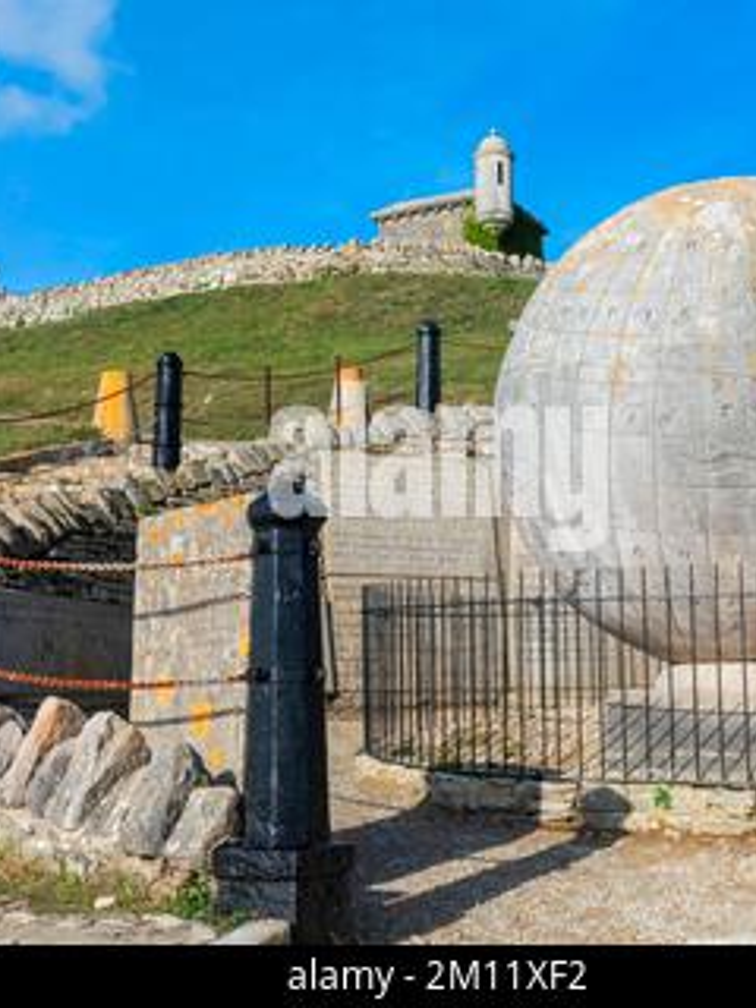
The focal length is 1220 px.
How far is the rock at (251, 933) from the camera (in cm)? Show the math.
Endpoints: (214, 939), (290, 937)
Actual span ≈ 27.4 cm
Apparent span = √((290 − 214)² + (939 − 937)²) = 76 px
Depth = focal length × actual span / apparent span = 1220 × 27.4 / 76 = 439.8 cm
